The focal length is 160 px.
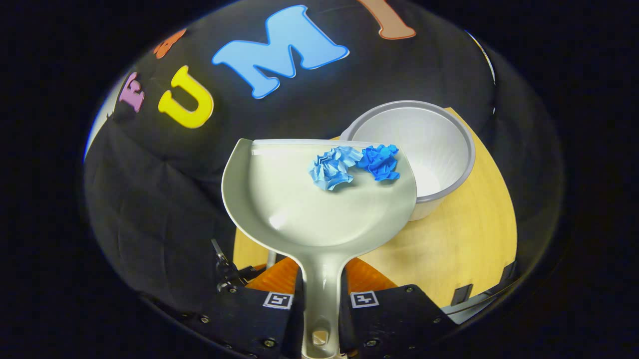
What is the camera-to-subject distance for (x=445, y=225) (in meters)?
0.332

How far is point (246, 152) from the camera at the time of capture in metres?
0.173

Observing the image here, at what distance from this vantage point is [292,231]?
0.482ft

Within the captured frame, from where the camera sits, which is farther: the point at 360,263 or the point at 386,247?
the point at 386,247

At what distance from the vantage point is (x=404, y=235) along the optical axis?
38.6 cm

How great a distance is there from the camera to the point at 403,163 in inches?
6.44

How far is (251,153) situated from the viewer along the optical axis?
0.584 feet

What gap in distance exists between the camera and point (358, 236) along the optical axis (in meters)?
0.143

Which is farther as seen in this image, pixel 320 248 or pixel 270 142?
pixel 270 142

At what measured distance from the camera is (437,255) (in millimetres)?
304

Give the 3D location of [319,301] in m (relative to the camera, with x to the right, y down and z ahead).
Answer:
(-0.001, 0.090, 0.079)

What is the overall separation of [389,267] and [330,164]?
0.395 meters

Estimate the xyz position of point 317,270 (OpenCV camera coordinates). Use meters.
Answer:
(-0.002, 0.072, 0.099)

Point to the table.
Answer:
(469, 239)

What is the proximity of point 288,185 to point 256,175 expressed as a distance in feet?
0.131

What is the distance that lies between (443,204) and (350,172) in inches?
15.02

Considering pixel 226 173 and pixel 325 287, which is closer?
pixel 325 287

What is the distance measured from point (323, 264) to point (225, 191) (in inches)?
4.39
